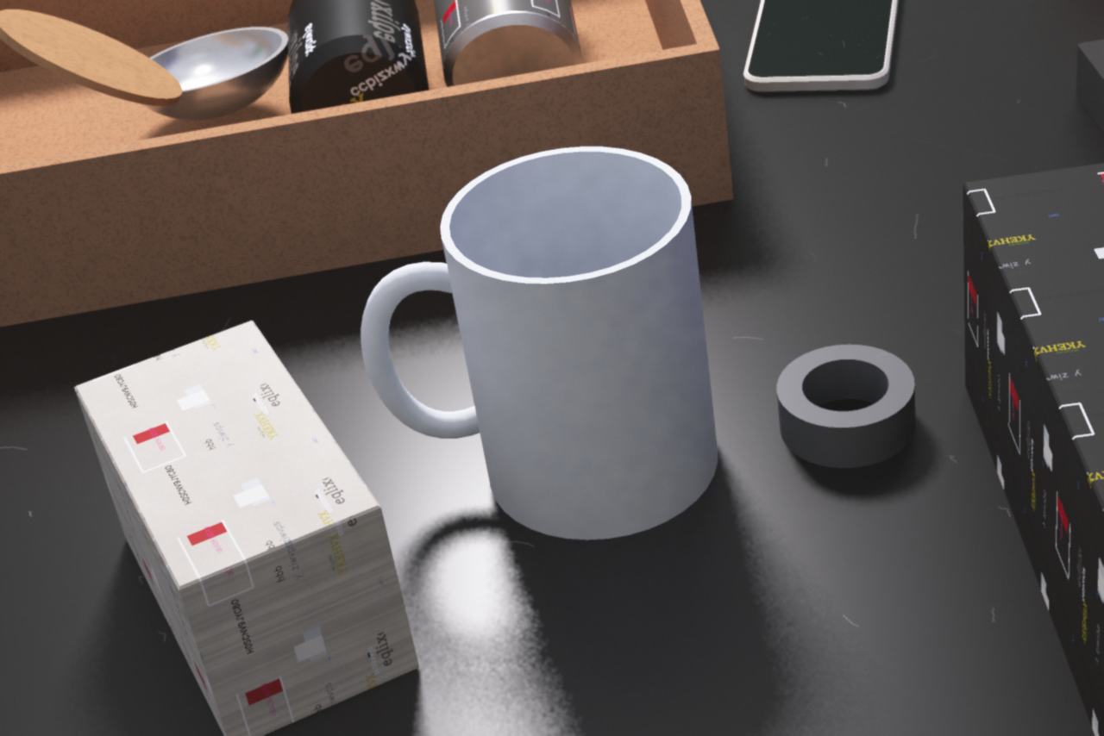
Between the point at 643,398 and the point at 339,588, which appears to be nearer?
the point at 339,588

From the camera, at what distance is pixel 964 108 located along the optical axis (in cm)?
92.8

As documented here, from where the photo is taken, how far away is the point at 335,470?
0.652m

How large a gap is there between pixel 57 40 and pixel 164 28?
0.168 meters

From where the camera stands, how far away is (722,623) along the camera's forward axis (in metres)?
0.676

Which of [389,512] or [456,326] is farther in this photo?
[456,326]

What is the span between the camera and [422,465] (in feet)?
2.514

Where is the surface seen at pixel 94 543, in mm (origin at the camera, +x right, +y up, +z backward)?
(-173, -66, -755)

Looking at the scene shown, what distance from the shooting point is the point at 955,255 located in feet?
2.732

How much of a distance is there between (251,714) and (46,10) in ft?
1.785

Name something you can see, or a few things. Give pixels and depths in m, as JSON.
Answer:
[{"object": "bowl", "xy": [220, 65], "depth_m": 1.017}, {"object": "box", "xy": [250, 531], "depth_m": 0.632}]

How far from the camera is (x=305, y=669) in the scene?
0.654 meters

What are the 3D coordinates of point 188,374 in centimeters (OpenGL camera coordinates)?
(-12.9, -0.2, -70.7)

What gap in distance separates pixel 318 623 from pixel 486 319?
0.116 metres

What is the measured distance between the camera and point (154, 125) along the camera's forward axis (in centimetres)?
101.4

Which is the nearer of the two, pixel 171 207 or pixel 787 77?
pixel 171 207

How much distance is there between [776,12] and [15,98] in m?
0.403

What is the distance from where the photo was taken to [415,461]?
2.523ft
